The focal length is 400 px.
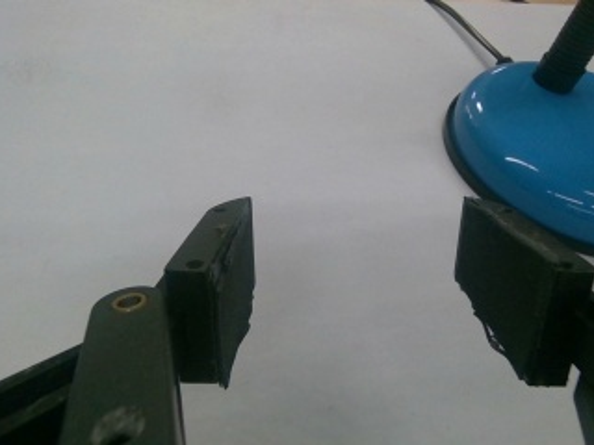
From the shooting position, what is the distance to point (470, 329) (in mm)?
153

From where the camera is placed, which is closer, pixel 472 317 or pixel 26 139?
pixel 472 317

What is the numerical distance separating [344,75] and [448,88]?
7.0 cm

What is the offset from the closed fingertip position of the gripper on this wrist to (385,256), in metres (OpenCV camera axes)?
(0.023, 0.013, 0.061)

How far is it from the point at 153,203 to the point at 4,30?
0.181m

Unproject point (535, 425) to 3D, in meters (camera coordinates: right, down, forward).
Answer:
(0.081, 0.069, 0.132)

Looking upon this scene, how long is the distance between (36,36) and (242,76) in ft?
0.435

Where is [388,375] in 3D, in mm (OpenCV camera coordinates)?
(32, 54, 140)

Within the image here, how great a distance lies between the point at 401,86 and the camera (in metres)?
0.260

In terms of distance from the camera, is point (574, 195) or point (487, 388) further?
point (574, 195)

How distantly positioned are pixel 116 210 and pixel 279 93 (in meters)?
0.118

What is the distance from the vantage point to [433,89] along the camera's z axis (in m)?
0.260

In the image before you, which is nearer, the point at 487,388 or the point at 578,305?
the point at 578,305

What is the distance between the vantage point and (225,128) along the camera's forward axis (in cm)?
21.7

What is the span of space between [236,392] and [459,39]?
0.305 meters

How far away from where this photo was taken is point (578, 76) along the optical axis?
22.0 cm

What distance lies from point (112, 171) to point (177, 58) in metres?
0.104

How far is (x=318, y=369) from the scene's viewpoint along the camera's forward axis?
0.139 metres

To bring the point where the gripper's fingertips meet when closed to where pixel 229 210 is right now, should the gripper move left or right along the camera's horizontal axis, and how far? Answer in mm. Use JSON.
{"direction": "left", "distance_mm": 31}

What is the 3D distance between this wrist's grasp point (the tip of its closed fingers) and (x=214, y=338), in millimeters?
52

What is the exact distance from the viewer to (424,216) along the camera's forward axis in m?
0.189

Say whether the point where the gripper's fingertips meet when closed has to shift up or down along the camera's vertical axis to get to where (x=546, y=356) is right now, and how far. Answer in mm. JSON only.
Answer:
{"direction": "down", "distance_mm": 23}

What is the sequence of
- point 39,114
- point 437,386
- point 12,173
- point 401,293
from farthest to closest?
1. point 39,114
2. point 12,173
3. point 401,293
4. point 437,386

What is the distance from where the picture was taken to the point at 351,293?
0.159 meters

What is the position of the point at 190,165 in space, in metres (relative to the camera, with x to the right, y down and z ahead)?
(-0.051, -0.027, 0.197)

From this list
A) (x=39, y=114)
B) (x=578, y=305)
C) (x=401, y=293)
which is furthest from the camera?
(x=39, y=114)

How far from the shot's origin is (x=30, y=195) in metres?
0.178
